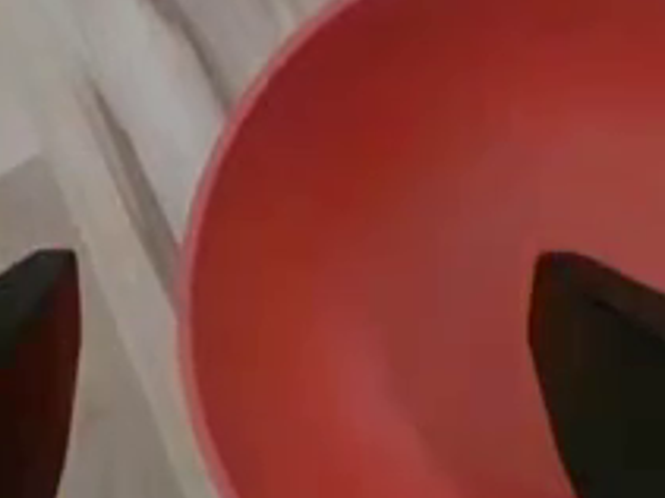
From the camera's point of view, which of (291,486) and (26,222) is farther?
(26,222)

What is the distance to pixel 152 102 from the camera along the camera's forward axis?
0.972ft

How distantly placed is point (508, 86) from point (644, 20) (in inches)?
1.41

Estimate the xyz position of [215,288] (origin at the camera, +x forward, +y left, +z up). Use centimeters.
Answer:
(22.2, 2.5, -0.8)

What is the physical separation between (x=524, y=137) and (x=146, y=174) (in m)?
0.107

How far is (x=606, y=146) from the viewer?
0.257 meters

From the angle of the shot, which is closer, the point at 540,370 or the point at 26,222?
the point at 540,370

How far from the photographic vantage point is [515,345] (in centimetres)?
25.9

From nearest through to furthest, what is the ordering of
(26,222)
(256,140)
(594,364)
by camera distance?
1. (594,364)
2. (256,140)
3. (26,222)

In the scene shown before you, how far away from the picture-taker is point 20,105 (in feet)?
0.999

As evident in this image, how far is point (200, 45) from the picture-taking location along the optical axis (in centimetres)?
29.6

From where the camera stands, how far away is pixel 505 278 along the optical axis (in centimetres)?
26.1

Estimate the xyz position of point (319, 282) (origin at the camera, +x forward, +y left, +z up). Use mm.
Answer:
(251, 4, -7)

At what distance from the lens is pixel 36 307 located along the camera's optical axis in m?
0.086

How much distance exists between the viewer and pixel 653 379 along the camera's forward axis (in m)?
0.087

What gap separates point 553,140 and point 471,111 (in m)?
0.023
